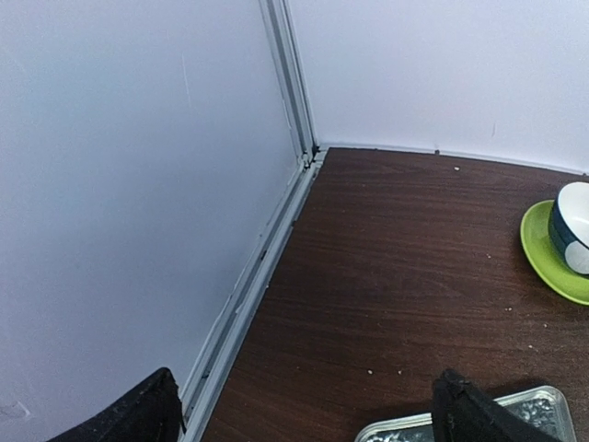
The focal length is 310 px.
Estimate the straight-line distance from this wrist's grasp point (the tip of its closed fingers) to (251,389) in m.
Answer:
0.19

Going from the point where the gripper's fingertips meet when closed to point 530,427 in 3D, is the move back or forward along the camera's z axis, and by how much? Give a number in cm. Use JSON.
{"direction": "back", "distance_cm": 4.3}

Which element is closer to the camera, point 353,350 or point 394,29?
point 353,350

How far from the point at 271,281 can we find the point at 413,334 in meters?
0.16

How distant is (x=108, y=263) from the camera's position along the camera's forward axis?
0.20 m

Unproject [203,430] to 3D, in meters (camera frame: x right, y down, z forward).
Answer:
(-0.088, 0.179, 0.228)

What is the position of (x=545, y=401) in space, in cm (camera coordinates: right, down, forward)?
(20.7, 14.6, 18.0)

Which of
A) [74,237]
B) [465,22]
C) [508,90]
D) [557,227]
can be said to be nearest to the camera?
[74,237]

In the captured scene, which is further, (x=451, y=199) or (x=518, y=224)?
(x=451, y=199)

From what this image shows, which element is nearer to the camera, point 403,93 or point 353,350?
point 353,350

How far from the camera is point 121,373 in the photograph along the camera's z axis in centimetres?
21.2

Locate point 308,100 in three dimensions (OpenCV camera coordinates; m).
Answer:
(0.010, -0.213, 0.482)

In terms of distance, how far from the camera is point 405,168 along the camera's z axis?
0.42 meters

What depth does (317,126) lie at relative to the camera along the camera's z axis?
51.4 cm

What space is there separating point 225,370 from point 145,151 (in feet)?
0.69

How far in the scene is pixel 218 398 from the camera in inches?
9.82

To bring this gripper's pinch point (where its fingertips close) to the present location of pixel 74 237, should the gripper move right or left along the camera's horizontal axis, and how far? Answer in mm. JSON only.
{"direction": "left", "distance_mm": 159}

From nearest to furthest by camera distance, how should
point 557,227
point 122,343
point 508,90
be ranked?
point 122,343
point 557,227
point 508,90

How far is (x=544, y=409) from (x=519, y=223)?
223 mm

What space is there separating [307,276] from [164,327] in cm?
15.7

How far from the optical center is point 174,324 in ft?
0.91

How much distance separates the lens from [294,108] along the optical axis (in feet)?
1.56

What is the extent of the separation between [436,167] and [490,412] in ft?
1.34

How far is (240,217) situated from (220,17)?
0.801ft

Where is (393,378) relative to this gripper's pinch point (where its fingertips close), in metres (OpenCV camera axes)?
(0.076, 0.074, 0.143)

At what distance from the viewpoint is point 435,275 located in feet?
0.98

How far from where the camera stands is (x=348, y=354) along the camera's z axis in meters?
0.26
